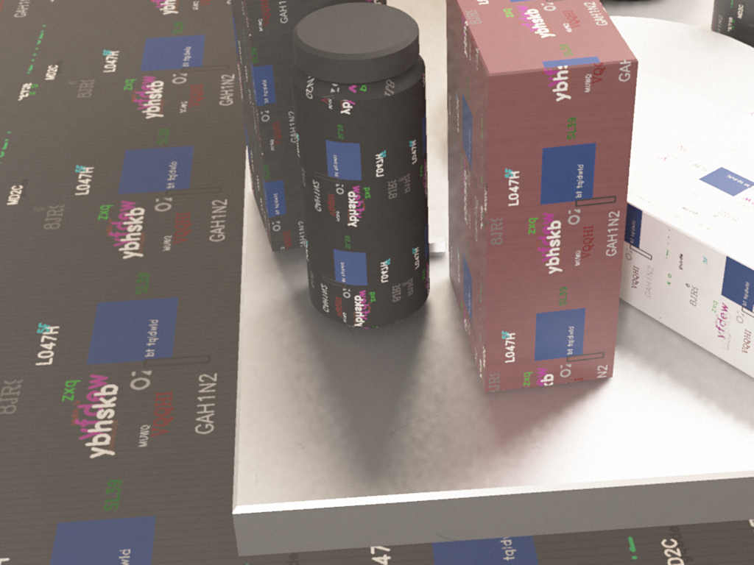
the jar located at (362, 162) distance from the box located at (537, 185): 9 centimeters.
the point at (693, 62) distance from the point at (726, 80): 3 centimeters.
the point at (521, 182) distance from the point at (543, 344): 9 centimeters.
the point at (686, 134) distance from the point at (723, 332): 20 centimeters.
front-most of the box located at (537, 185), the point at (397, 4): The box located at (537, 185).
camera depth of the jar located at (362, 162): 59 centimeters.
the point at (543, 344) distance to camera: 60 centimeters.
